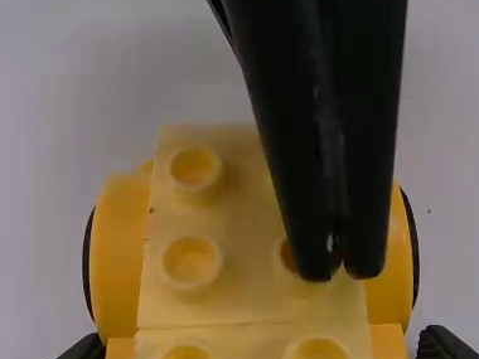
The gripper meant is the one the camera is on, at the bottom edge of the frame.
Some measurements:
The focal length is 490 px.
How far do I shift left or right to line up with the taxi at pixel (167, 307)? Left: 1.4 cm.
